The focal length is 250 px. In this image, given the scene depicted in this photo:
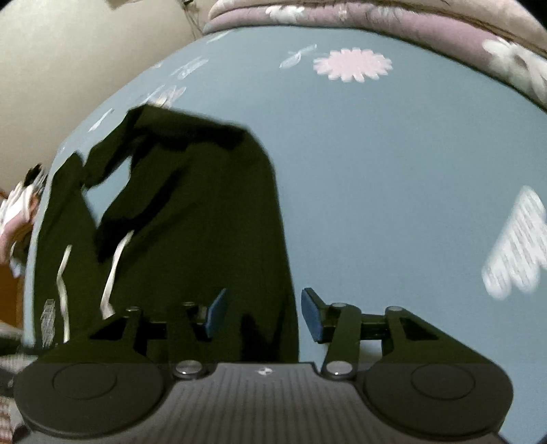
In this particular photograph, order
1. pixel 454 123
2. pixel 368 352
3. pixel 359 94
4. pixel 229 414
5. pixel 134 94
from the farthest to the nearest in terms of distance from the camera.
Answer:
1. pixel 134 94
2. pixel 359 94
3. pixel 454 123
4. pixel 368 352
5. pixel 229 414

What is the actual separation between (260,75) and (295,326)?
45.0 centimetres

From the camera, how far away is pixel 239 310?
0.191 meters

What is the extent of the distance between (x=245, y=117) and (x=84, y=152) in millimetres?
586

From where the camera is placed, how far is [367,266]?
18.5cm

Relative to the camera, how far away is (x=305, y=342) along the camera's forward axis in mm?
171

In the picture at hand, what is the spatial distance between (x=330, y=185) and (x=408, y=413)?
21.9 centimetres

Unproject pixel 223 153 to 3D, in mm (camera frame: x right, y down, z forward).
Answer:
(-56, -102, 307)

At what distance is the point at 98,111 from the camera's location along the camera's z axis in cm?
85.7

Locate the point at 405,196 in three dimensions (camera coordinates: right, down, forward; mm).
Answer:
(125, -34, 203)

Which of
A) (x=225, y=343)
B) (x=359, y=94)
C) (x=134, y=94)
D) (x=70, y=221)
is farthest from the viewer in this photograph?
(x=134, y=94)

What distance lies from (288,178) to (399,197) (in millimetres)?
113

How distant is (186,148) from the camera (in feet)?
1.151

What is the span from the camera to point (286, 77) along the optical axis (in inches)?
15.15

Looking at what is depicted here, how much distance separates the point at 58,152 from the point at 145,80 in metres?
0.551

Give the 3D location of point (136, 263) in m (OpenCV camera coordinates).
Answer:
(-0.152, 0.034, 0.266)

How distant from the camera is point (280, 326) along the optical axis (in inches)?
7.01

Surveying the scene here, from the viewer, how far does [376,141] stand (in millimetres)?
246

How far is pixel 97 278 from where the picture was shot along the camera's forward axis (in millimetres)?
279

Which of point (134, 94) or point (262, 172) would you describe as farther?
point (134, 94)

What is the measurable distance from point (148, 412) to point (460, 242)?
224 mm

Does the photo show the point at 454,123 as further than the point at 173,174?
No

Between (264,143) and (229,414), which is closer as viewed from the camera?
(229,414)
